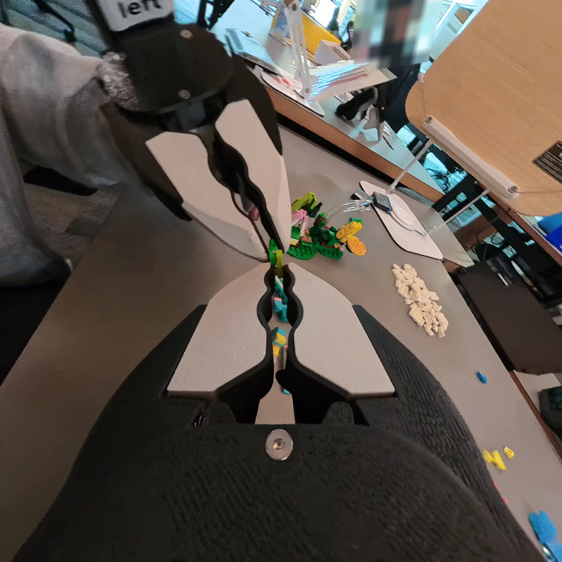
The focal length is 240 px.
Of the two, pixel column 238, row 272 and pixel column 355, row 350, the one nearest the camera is pixel column 355, row 350.
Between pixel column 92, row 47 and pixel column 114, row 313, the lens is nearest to pixel column 114, row 313.
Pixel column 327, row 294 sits 101 mm from the camera.
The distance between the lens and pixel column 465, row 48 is 407 mm.
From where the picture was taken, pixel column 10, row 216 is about 182 mm away.
